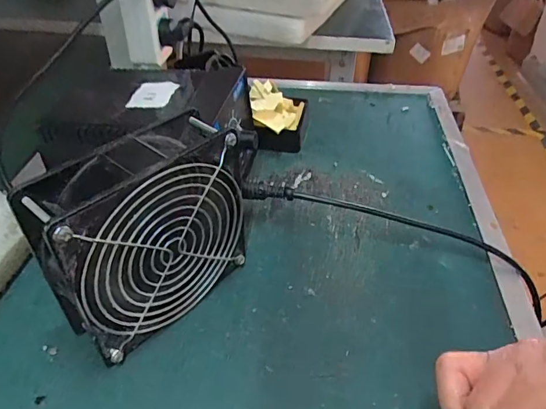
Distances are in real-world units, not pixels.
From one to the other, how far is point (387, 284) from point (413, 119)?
24.6 cm

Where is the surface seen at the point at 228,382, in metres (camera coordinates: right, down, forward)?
(-0.027, 0.108, 0.275)

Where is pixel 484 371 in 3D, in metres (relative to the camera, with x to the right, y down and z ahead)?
(0.103, 0.081, 0.215)

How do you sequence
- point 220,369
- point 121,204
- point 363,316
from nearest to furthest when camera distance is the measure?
point 121,204
point 220,369
point 363,316

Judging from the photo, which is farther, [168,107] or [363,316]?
[168,107]

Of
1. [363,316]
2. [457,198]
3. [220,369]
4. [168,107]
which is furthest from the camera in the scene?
[457,198]

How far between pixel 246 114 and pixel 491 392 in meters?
0.299

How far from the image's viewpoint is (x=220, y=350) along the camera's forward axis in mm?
291

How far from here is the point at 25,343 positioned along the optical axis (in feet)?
0.975

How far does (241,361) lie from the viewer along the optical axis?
0.286m

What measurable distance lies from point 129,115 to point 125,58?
0.209 metres

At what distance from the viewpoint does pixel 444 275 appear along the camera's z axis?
0.339 meters

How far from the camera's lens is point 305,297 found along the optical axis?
12.65 inches

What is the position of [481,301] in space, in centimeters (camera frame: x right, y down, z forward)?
(15.0, 7.0, 31.8)

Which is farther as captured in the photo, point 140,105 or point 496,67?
point 496,67

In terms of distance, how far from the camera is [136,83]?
0.381 m

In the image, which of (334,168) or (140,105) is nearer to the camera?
(140,105)

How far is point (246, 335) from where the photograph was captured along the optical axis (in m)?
0.299

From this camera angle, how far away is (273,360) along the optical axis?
285 mm

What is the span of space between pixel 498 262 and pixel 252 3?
0.495m

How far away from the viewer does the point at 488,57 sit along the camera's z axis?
2.447 m

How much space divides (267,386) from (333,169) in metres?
0.226

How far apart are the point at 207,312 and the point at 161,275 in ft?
0.178
